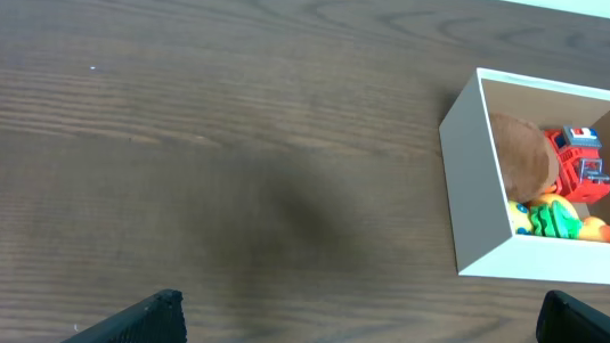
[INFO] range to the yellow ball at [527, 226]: 14.3 in
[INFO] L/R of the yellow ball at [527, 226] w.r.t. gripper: right
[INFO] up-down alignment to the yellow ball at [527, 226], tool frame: down by 5.1 in
